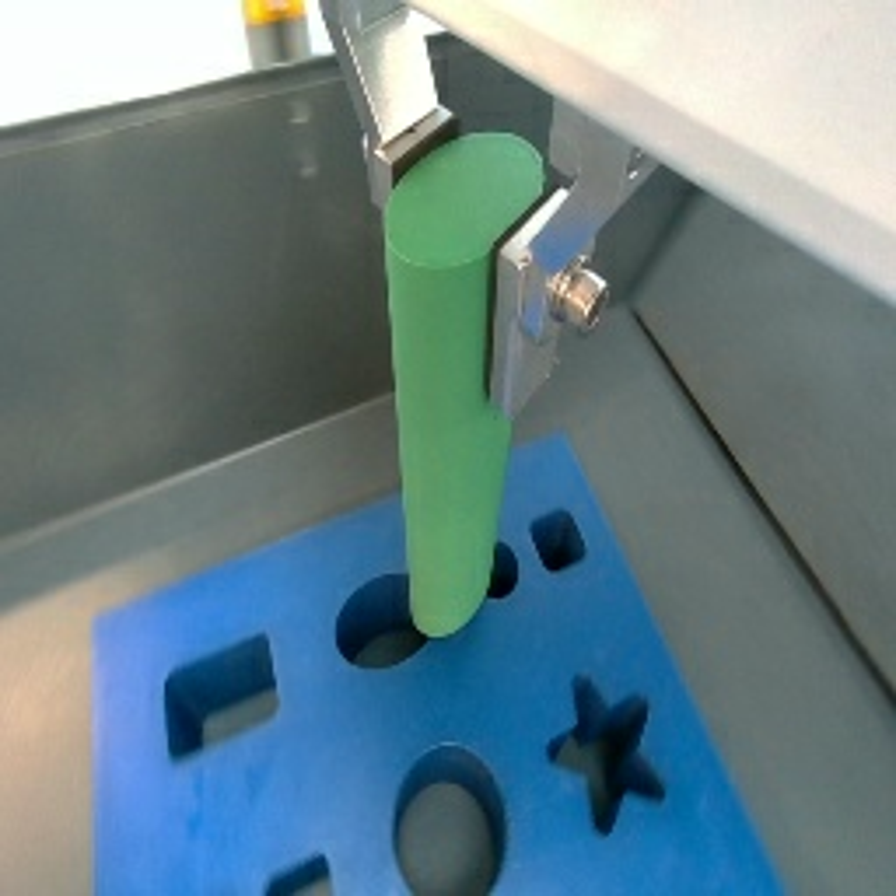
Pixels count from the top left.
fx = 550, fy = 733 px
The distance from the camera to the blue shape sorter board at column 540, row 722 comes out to 0.22 metres.
